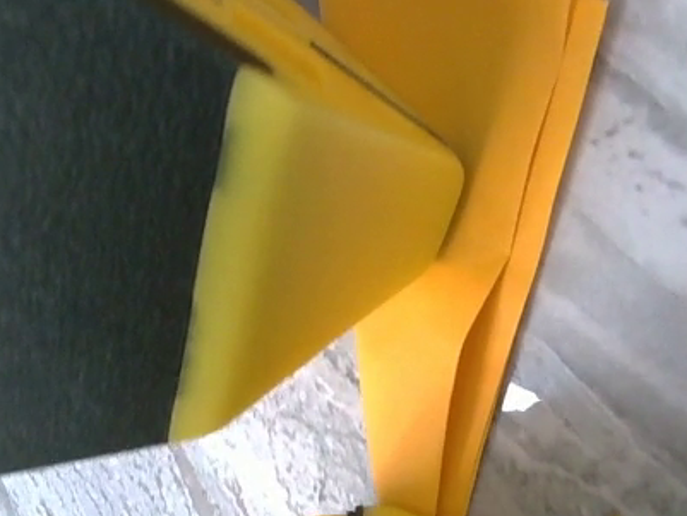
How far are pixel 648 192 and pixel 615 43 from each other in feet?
0.05

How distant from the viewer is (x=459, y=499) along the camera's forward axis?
0.08 metres

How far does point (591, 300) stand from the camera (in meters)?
0.07

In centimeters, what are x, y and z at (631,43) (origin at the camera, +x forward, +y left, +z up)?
(6.9, -2.9, 2.2)

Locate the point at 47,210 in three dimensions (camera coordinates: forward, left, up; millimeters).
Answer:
(47, 21, 3)

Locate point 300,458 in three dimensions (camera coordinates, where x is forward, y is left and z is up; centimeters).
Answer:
(10.4, 0.7, -3.2)

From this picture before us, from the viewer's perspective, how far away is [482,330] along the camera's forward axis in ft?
0.26

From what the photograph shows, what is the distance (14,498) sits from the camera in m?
0.17

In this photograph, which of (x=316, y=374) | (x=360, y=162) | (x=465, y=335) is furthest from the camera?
(x=316, y=374)

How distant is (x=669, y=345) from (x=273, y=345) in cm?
4.1

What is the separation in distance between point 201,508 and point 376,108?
88 mm

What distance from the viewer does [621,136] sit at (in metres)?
0.07

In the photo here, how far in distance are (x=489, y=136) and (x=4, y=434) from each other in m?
0.06

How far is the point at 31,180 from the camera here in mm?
46

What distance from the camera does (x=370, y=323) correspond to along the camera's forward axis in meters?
0.09

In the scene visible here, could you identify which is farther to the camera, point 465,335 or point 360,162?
point 465,335

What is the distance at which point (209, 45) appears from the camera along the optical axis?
44 mm

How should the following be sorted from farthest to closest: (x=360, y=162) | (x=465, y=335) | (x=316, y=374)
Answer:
(x=316, y=374), (x=465, y=335), (x=360, y=162)

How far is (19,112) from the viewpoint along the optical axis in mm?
43

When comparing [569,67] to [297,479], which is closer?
[569,67]

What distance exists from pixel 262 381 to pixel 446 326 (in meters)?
0.03

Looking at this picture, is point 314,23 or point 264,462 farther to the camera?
point 264,462
